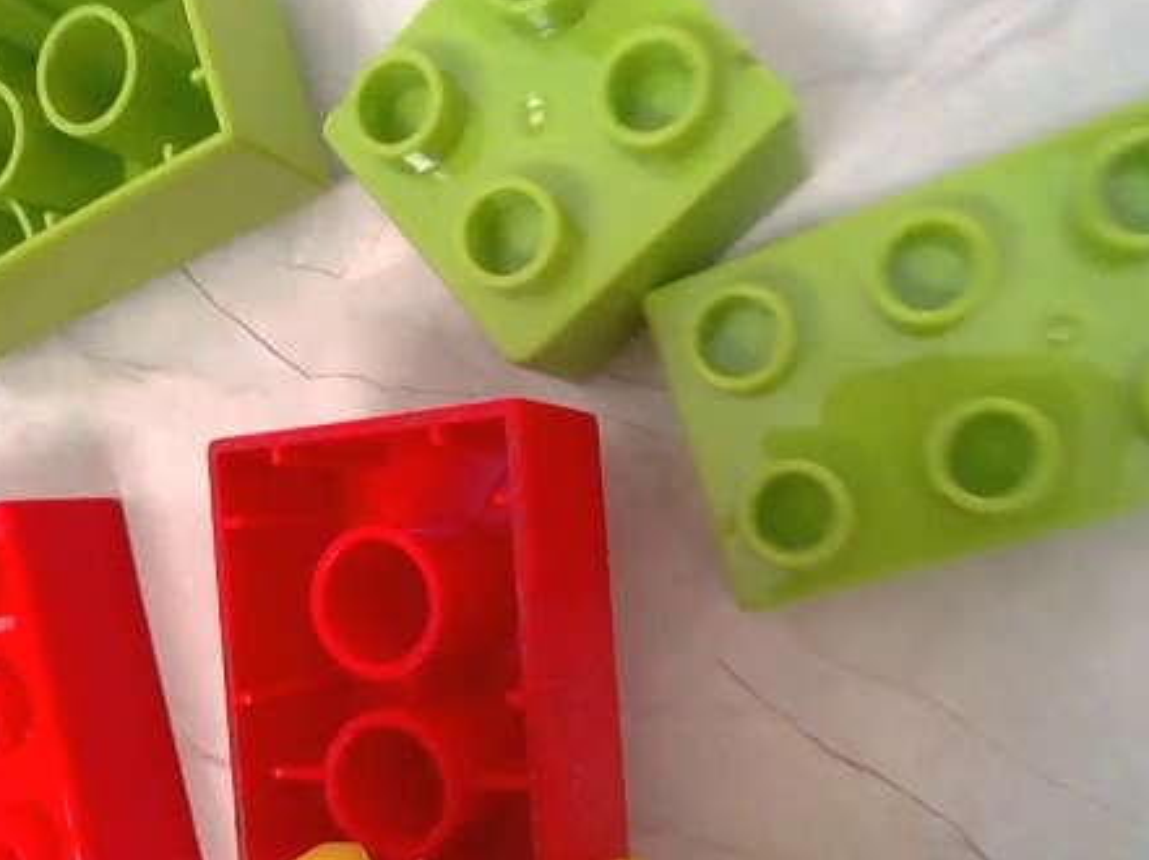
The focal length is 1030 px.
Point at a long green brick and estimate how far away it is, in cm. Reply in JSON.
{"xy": [1061, 334], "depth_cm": 8.2}
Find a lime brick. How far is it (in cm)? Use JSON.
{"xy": [569, 136], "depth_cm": 8.8}
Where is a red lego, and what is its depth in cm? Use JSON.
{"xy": [6, 731], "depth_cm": 11.3}
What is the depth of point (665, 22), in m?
0.085
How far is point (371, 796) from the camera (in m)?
0.090
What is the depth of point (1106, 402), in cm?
8.1
